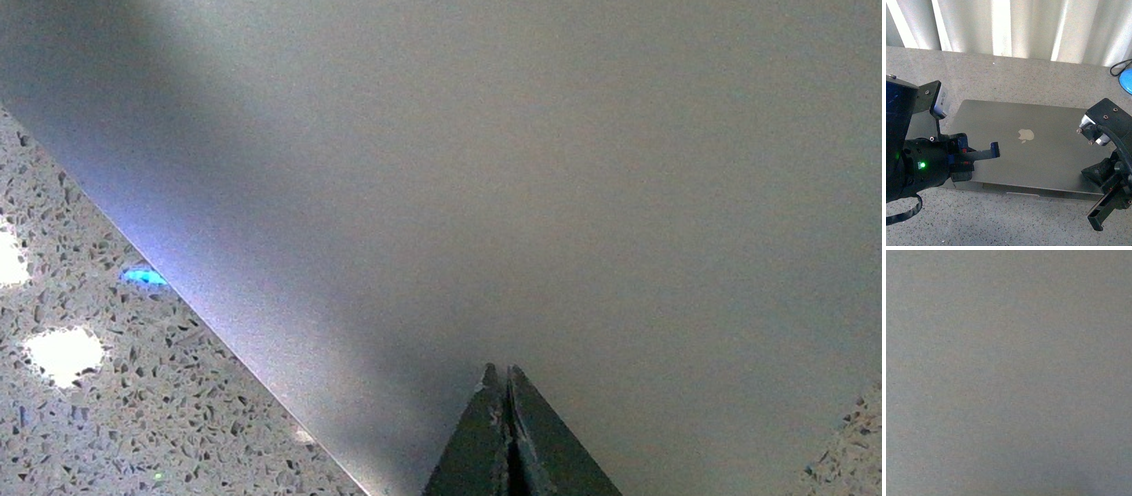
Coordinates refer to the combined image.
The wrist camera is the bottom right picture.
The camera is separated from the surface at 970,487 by 9.9cm.
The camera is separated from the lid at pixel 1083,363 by 11.3cm.
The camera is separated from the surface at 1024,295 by 11.6cm.
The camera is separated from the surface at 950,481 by 9.9cm.
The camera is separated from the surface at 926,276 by 12.0cm.
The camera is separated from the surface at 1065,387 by 11.0cm.
